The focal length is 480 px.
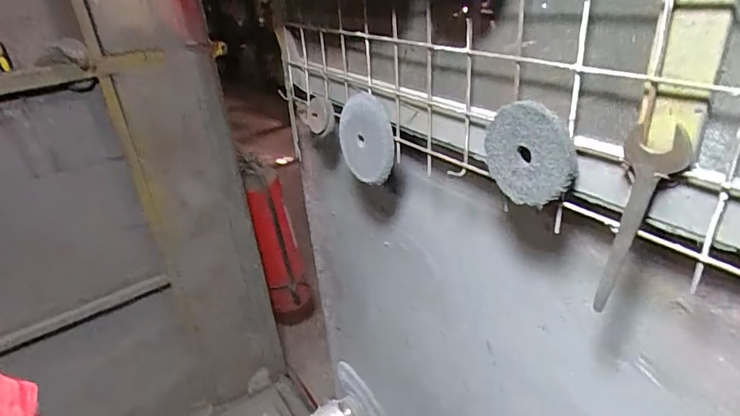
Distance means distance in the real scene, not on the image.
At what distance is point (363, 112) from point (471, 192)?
0.167 meters

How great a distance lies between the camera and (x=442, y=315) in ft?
2.327

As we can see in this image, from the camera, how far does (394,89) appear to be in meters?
0.570

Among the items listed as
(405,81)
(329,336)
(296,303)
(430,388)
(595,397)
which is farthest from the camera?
(296,303)

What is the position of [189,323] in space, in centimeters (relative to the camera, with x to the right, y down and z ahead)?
(-51.7, 33.2, 138.5)

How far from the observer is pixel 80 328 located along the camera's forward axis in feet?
4.094

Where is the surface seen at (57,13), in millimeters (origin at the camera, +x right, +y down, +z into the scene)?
(-656, -409, 1014)

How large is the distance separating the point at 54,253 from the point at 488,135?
1.142 meters

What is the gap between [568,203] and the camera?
403 mm

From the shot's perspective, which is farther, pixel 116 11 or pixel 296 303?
pixel 296 303

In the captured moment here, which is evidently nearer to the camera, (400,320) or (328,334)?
(400,320)

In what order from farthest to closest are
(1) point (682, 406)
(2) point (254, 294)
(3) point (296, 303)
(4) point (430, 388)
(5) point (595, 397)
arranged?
(3) point (296, 303) > (2) point (254, 294) > (4) point (430, 388) > (5) point (595, 397) > (1) point (682, 406)

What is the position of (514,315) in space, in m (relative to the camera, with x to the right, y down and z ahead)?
(0.177, 0.131, 0.590)

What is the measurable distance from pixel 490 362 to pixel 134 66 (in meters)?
1.008

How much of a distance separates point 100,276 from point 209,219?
0.977 feet

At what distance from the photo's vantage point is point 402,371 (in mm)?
841

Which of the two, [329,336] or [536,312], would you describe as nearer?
[536,312]

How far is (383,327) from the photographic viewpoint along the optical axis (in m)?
0.862

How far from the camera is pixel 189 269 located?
1.356 m

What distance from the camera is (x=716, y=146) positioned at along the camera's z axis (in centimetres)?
31.1

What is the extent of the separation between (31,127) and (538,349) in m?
1.125

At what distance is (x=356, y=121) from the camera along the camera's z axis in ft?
2.042

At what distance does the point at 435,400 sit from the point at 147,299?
0.891m
